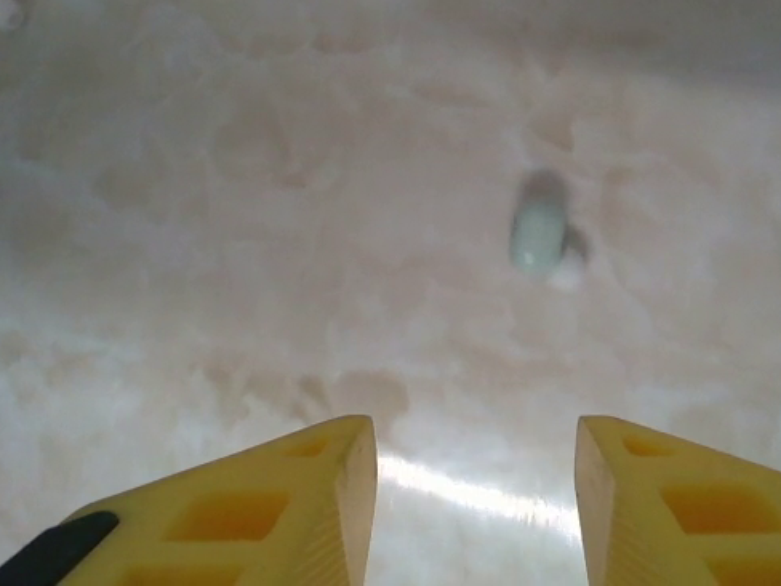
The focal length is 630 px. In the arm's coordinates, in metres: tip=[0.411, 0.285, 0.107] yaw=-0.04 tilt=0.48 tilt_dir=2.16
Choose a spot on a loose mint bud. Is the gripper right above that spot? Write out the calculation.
Loose mint bud: at (536, 226)
Going straight down, the gripper lands at: (568, 307)
Gap right in the image: about -0.007 m
Gap up in the image: about 0.025 m
Image right, in the arm's axes = (cos(yaw), sin(yaw)) = (cos(-0.04), sin(-0.04)) = (0.999, -0.040)
Image up, in the arm's axes = (-sin(yaw), cos(yaw)) = (0.040, 0.999)
Move = gap right * image right + gap up * image up = -0.007 * (0.999, -0.040) + 0.025 * (0.040, 0.999) = (-0.006, 0.025) m
New position = tip + move = (0.411, 0.285) + (-0.006, 0.025) = (0.405, 0.310) m
Distance to move = sqrt((-0.006)^2 + 0.025^2) = 0.026 m
Lined up (within 0.02 m)? 0.026 >= 0.02, so no
